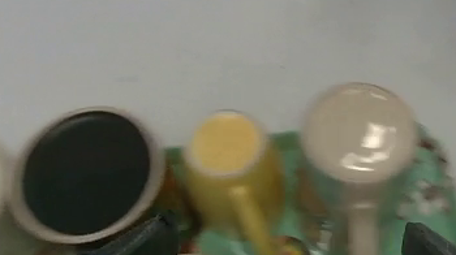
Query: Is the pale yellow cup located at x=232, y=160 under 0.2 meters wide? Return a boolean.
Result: True
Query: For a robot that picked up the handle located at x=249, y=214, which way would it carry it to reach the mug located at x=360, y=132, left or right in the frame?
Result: right
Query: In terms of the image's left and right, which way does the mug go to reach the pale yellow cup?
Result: left
